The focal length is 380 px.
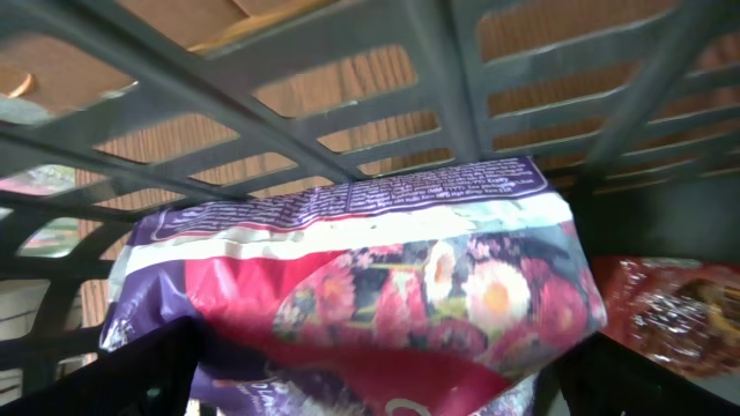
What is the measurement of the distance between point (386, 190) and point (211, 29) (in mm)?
246

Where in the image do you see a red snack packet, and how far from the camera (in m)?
(678, 318), 0.137 m

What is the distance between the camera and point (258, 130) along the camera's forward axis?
72 mm

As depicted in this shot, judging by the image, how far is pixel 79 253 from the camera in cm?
12.1

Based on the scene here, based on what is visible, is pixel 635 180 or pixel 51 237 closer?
pixel 51 237

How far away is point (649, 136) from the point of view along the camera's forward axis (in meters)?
0.10

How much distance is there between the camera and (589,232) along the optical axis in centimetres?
16.0

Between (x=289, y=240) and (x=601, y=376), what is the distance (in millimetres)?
74

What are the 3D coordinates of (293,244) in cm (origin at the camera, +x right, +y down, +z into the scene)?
(-2.0, 0.9, 9.2)

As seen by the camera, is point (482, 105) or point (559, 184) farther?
point (559, 184)

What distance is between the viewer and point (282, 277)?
87mm

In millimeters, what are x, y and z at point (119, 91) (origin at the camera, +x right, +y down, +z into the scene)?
(-37, -17, 54)

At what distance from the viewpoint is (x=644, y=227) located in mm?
152

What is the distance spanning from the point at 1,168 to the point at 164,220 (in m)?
0.04

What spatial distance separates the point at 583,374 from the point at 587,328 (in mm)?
15

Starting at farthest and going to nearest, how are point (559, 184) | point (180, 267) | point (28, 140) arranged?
point (559, 184), point (180, 267), point (28, 140)

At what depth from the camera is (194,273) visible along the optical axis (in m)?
0.09

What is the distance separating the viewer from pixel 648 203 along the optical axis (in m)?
0.15
